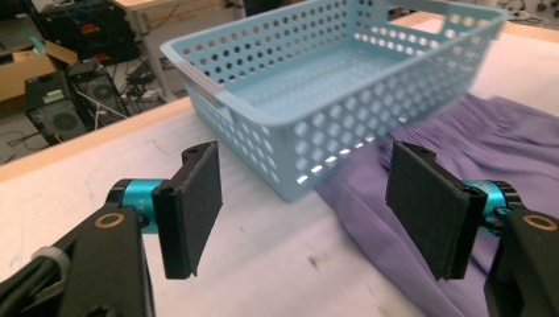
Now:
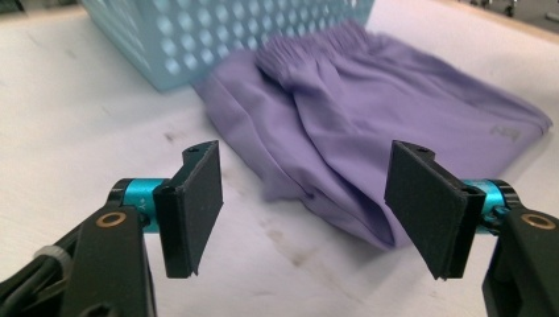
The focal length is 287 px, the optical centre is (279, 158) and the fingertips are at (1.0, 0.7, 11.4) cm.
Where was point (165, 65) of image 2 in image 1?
[295, 178]
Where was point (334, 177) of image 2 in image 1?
out of view
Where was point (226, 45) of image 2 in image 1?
[348, 147]
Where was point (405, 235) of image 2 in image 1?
out of view
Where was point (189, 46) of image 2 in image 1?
[317, 157]
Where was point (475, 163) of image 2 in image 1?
out of view
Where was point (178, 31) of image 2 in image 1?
[310, 147]
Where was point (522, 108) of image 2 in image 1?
out of view
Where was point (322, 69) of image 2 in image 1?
[462, 167]
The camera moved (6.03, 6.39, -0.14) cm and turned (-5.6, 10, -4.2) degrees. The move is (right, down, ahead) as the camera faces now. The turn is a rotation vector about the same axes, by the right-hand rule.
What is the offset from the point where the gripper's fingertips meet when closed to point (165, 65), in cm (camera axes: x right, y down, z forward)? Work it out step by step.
Same point in image 1: (295, 178)
Lens distortion: small
With the camera's turn undone = (295, 178) rotated by (5.6, -10, 4.2) degrees = (244, 149)
Disparity in y = 149 - 65 = 84 px
Pixels from centre = 149 - 158 = -9 px
Depth = (focal length * move down - pixels from centre * move ahead) / disparity = (287 * 6.39 - (-9) * (-0.14)) / 84 = (1833.93 - 1.26) / 84 = 1832.67 / 84 = 21.8 cm
Right of the camera = (x - centre x) * depth / focal length = (165 - 279) * 21.8 / 287 = -8.7 cm
Down from the camera = (y - centre y) * depth / focal length = (65 - 158) * 21.8 / 287 = -7.1 cm
From the fingertips = (right, down, depth) - fingertips = (-8.7, -7.1, 21.8) - (1.0, 0.7, 11.4) = (-9.7, -7.8, 10.4) cm
Would closing now pinch that exact spot? no
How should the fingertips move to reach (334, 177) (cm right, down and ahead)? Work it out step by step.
Same point in image 1: out of view, so can't triangulate
Depth ~ 15.6 cm
Right of the camera = (x - centre x) * depth / focal length = (334 - 279) * 15.6 / 287 = 3.0 cm
Down from the camera = (y - centre y) * depth / focal length = (177 - 158) * 15.6 / 287 = 1.0 cm
From the fingertips = (right, down, depth) - fingertips = (3.0, 1.0, 15.6) - (1.0, 0.7, 11.4) = (2.0, 0.3, 4.2) cm
Would closing now pinch that exact spot? no
